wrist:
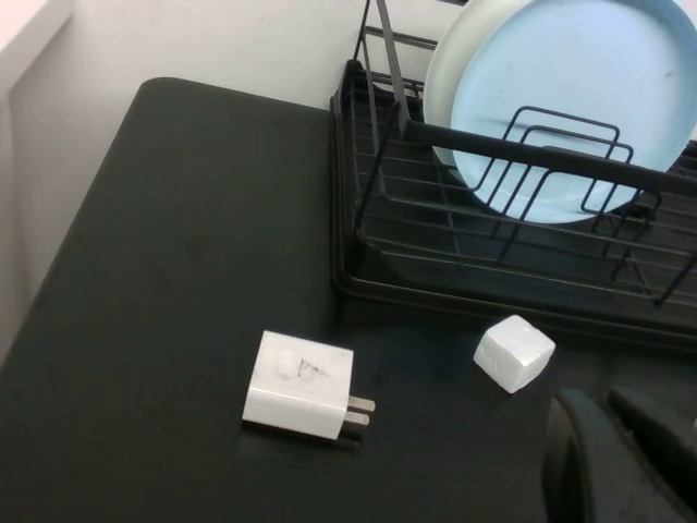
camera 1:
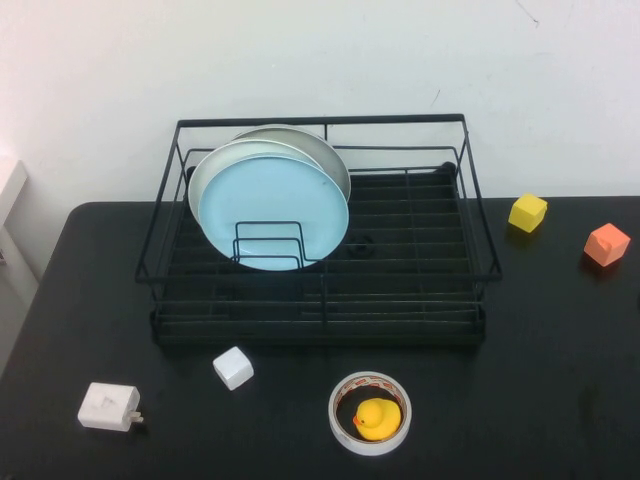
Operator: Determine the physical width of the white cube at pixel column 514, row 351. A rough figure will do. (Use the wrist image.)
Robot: around 2 inches
